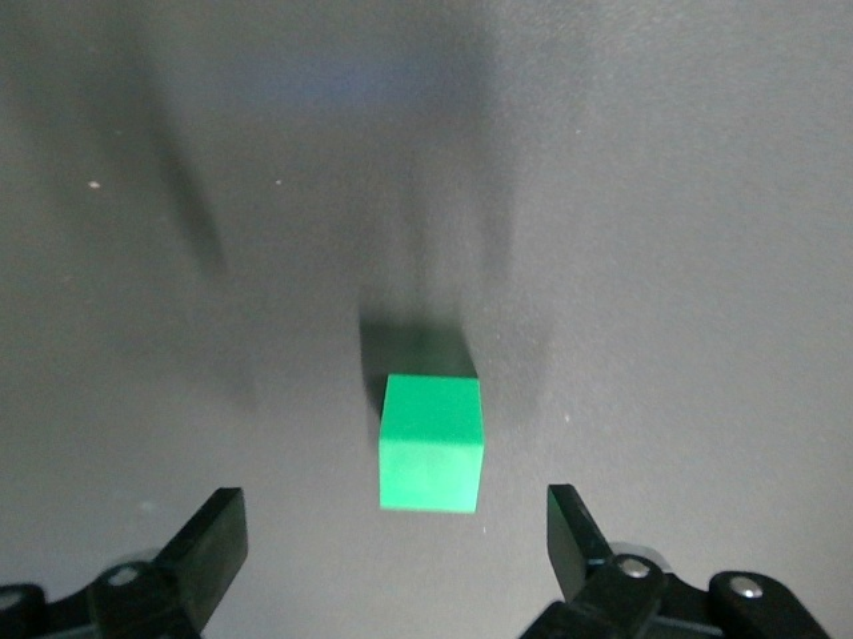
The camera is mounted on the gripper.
The green cube width? Answer: roughly 3.4cm
For this image, determine the depth of the green cube. Answer: roughly 17.6cm
